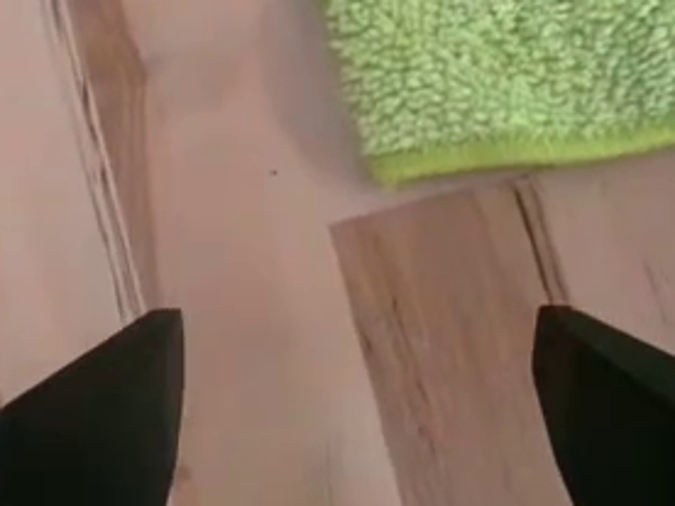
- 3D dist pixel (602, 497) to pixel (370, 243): 7.1 centimetres.
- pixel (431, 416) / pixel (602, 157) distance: 5.7 centimetres.
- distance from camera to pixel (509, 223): 14.4 centimetres.
